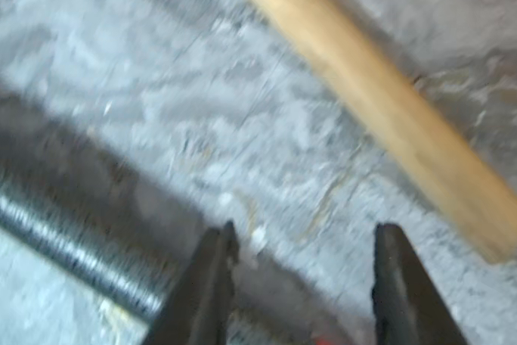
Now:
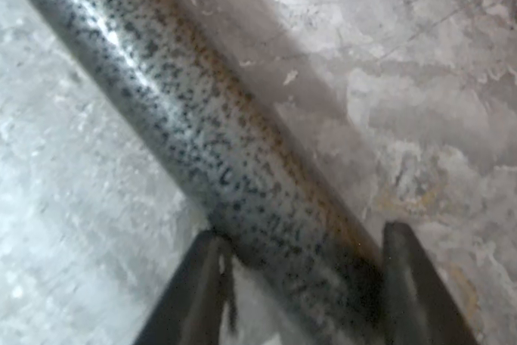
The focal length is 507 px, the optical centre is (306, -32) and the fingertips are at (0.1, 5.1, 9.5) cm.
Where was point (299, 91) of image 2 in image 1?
[114, 114]
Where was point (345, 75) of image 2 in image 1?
[139, 95]
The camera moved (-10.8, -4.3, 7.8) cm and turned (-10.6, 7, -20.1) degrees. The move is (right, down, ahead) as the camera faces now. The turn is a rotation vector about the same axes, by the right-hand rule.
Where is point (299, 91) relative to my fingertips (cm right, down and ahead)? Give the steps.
Same point in image 1: (114, 114)
Lens distortion: small
Corrected for the turn = (114, 114) rotated by (10.6, -7, 20.1) degrees = (22, -64)
Disparity in x = 22 - 299 = -277 px
Pixels from centre = 22 - 306 = -284 px
Depth = (focal length × move right - pixels from centre × move ahead) / disparity = (507 × (-10.8) - (-284) × 7.8) / (-277) = (-5475.6 - (-2215.2)) / (-277) = -3260.4 / (-277) = 11.8 cm
Right of the camera ≈ -0.2 cm
Down from the camera ≈ 2.7 cm
From the fingertips = (right, down, depth) - fingertips = (-0.2, 2.7, 11.8) - (0.1, 5.1, 9.5) = (-0.3, -2.4, 2.3) cm
Between the fingers? no
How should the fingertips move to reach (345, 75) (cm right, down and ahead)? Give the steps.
Same point in image 1: (139, 95)
Lens distortion: small
Corrected for the turn = (139, 95) rotated by (10.6, -7, 20.1) degrees = (53, -73)
Disparity in x = 53 - 345 = -292 px
Pixels from centre = 53 - 306 = -253 px
Depth = (focal length × move right - pixels from centre × move ahead) / disparity = (507 × (-10.8) - (-253) × 7.8) / (-292) = (-5475.6 - (-1973.4)) / (-292) = -3502.2 / (-292) = 12.0 cm
Right of the camera = (x - centre x) × depth / focal length = (345 - 306) × 12.0 / 507 = 0.9 cm
Down from the camera = (y - centre y) × depth / focal length = (75 - (-32)) × 12.0 / 507 = 2.5 cm
From the fingertips = (right, down, depth) - fingertips = (0.9, 2.5, 12.0) - (0.1, 5.1, 9.5) = (0.8, -2.6, 2.5) cm
Between the fingers? no
